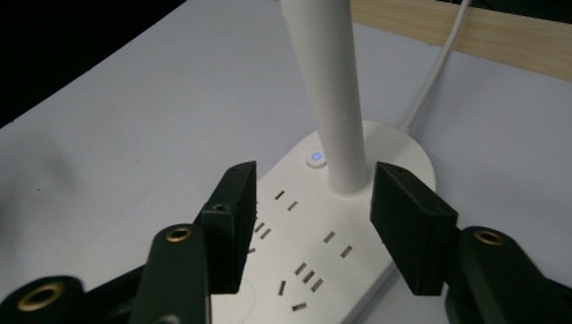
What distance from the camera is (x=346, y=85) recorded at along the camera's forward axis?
0.11 m

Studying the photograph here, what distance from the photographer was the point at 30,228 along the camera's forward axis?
29.1 centimetres

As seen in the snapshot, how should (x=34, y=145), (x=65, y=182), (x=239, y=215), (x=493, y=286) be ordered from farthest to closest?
1. (x=34, y=145)
2. (x=65, y=182)
3. (x=239, y=215)
4. (x=493, y=286)

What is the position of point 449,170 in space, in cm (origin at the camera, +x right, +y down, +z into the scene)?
(11.3, 0.6, 20.0)

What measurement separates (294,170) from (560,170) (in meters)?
0.17

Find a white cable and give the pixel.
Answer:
[435, 74]

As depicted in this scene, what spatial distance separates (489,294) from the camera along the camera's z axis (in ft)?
0.17

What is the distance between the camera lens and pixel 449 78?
0.24 m

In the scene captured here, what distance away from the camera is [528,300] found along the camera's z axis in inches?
1.99

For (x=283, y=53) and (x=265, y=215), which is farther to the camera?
(x=283, y=53)

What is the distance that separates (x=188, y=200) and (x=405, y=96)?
0.20m

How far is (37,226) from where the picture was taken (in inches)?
11.39

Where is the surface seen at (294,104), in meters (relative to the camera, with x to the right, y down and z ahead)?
(0.009, -0.054, 0.278)

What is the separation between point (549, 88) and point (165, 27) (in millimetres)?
473

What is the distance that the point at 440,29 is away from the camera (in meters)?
0.28

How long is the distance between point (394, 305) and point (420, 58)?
209 millimetres

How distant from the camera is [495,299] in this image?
0.166ft

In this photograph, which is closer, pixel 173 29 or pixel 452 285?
pixel 452 285
